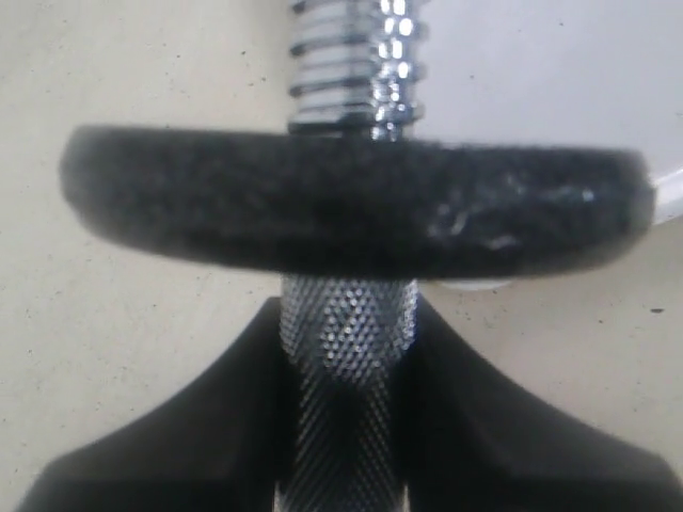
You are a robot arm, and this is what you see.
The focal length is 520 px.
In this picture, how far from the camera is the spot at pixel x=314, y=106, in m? 0.089 meters.
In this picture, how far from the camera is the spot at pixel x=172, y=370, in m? 0.213 meters.
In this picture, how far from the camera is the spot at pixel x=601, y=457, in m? 0.062 meters.
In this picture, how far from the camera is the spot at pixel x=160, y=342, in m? 0.218 meters.
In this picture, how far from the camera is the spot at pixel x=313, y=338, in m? 0.090 meters.
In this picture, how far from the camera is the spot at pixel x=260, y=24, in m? 0.250 meters.
